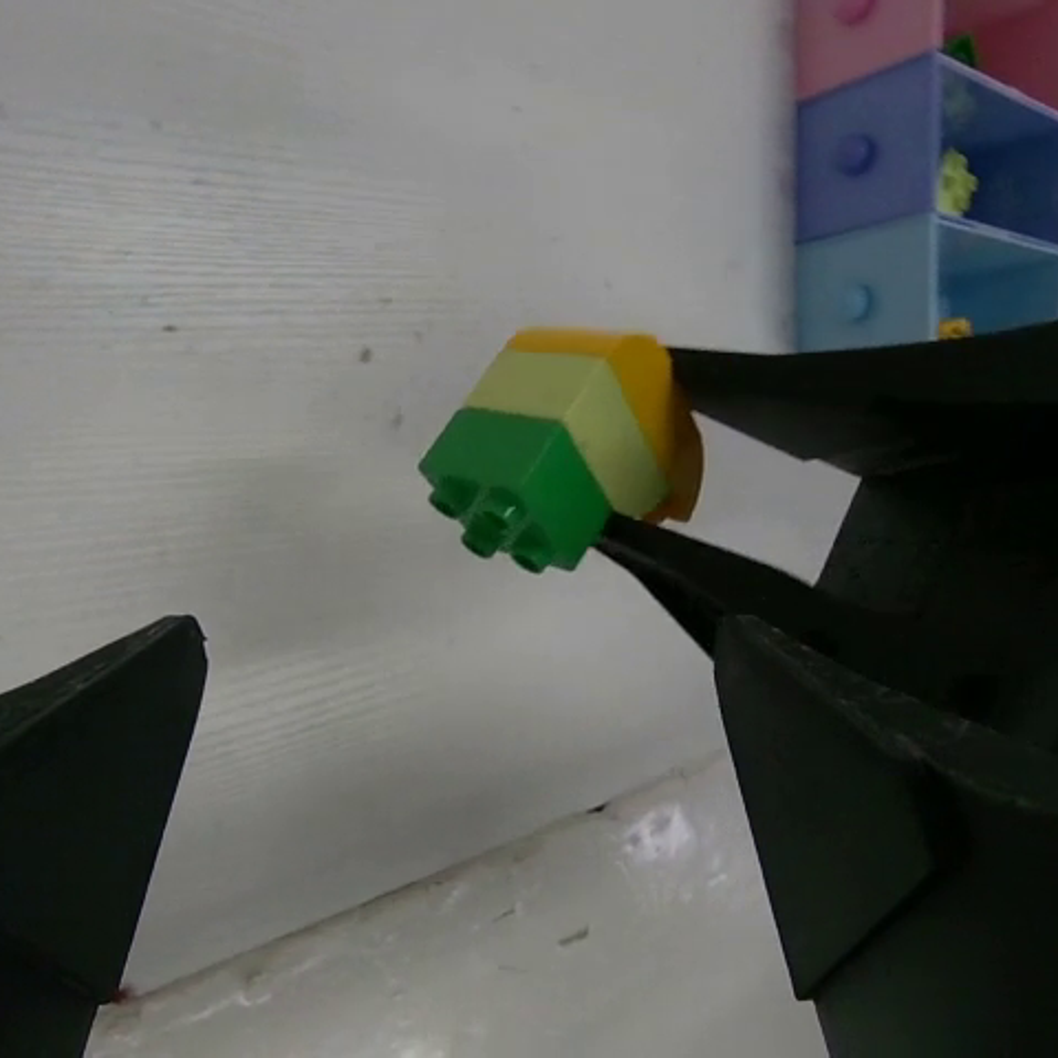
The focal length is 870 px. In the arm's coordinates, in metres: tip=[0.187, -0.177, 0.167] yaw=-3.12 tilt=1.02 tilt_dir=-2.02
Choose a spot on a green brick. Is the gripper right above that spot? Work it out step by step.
Green brick: at (508, 474)
Where the gripper would land: (176, 583)
Offset right in the picture ~ 0.031 m
Offset up in the picture ~ 0.029 m
Picture right, in the arm's axes = (cos(yaw), sin(yaw)) = (cos(-3.12), sin(-3.12)) = (-1.000, -0.022)
Picture up, in the arm's axes = (-sin(yaw), cos(yaw)) = (0.022, -1.000)
Move = offset right * picture right + offset up * picture up = 0.031 * (-1.000, -0.022) + 0.029 * (0.022, -1.000) = (-0.030, -0.030) m
Goal = tip + move = (0.187, -0.177) + (-0.030, -0.030) = (0.157, -0.207) m
Length of the move = sqrt((-0.030)**2 + (-0.030)**2) = 0.042 m
Lined up (within 0.02 m)? 0.042 >= 0.02, so no
